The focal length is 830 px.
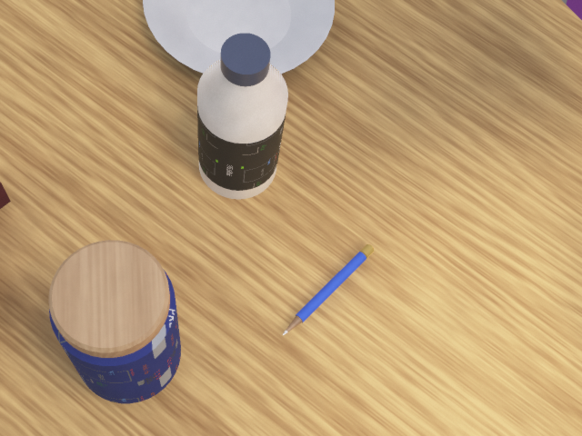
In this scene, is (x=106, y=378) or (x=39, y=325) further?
(x=39, y=325)

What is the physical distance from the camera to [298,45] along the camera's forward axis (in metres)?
0.660

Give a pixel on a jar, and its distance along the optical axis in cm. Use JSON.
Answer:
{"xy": [116, 320], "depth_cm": 43.9}

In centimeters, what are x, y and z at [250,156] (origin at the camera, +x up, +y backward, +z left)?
(4.1, -55.6, 2.7)

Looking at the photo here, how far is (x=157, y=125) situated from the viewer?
63.5 cm

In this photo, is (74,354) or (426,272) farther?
(426,272)

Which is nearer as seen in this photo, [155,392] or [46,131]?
[155,392]

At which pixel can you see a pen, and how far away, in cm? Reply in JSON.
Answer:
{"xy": [330, 287], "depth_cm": 58.7}

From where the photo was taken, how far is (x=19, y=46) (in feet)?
2.138

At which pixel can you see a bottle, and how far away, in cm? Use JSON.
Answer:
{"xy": [240, 118], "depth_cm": 51.8}

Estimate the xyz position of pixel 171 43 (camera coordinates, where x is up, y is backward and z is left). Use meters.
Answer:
(0.137, -0.645, 0.093)

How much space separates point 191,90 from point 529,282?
29.7cm

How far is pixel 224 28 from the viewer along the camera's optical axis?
2.204ft

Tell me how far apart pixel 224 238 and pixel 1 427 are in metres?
0.196

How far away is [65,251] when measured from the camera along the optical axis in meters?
0.587

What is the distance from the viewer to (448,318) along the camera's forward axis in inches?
23.35

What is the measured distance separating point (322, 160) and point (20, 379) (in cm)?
26.8

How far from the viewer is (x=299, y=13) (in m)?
0.681

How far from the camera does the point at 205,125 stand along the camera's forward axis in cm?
53.9

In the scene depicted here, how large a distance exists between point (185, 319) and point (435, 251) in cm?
19.0
